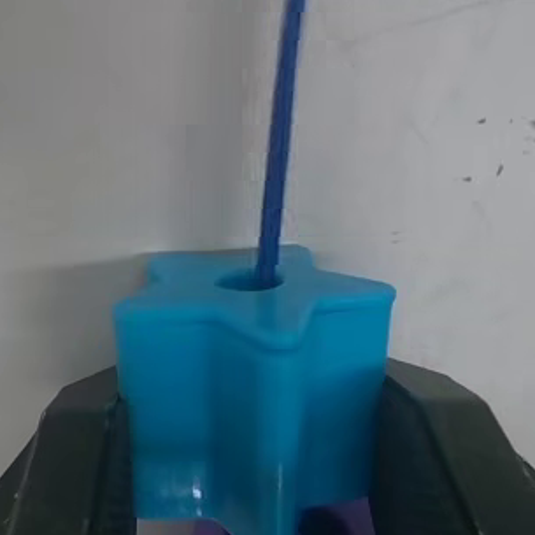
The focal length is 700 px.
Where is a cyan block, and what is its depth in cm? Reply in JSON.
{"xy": [249, 386], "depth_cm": 7.5}
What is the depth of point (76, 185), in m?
0.095
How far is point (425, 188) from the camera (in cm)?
9.7
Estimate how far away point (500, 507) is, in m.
0.065
